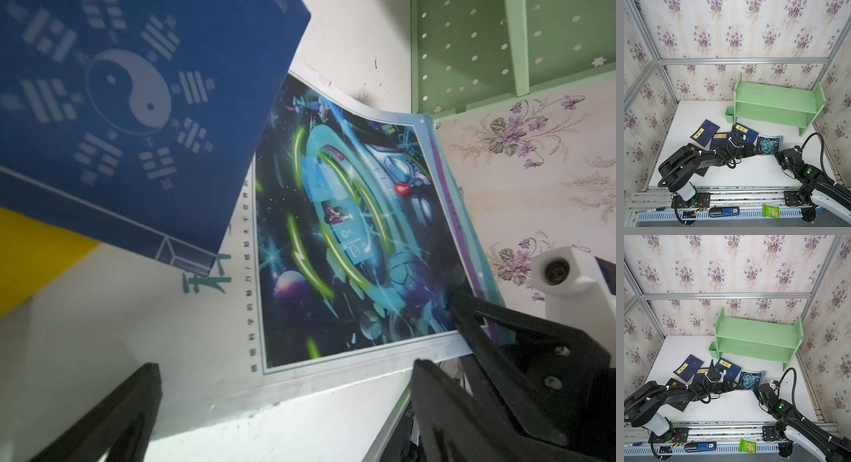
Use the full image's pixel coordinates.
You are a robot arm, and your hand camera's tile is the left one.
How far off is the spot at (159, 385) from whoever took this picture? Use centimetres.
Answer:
9.1 centimetres or so.
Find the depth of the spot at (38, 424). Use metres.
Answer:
Maybe 0.084 metres.
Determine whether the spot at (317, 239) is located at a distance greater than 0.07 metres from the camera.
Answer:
Yes
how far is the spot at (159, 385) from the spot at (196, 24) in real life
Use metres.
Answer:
I get 0.131 metres.
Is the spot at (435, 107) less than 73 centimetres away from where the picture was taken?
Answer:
Yes
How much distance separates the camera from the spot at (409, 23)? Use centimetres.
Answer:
39.1 centimetres or so.
